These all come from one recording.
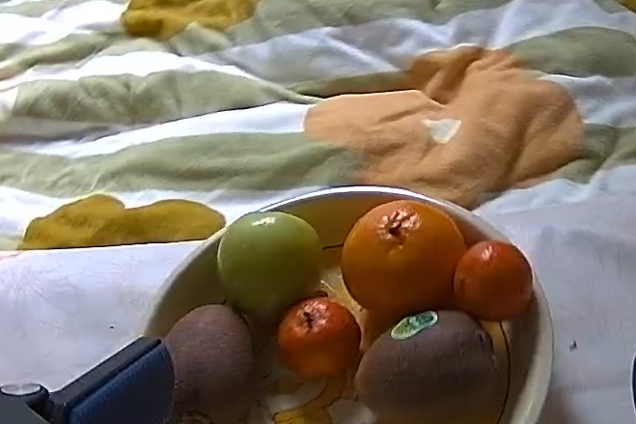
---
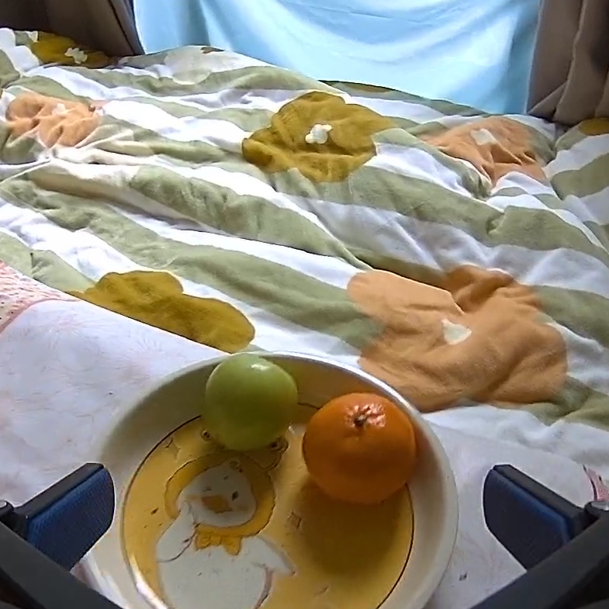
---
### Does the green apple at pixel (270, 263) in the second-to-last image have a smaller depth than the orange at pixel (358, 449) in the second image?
No

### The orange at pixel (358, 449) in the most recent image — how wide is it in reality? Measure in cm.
Roughly 6.0 cm

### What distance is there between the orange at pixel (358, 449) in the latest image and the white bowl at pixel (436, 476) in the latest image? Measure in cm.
Roughly 4.8 cm

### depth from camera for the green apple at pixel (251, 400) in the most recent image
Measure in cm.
Roughly 31.7 cm

